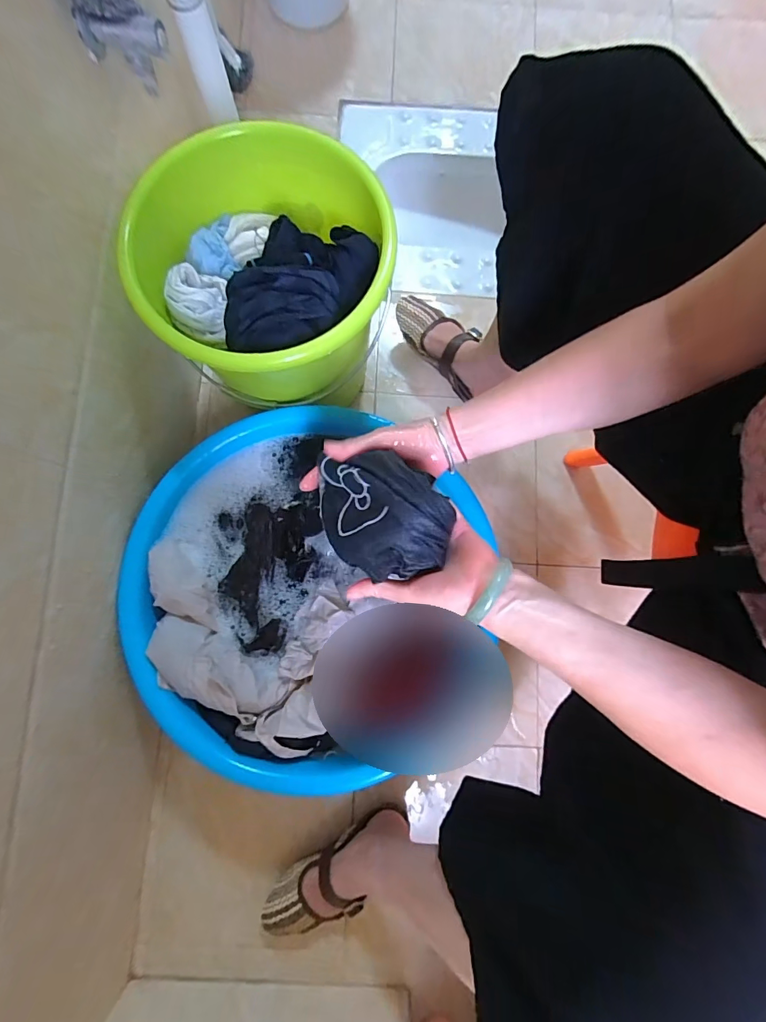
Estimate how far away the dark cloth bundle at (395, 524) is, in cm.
39.3
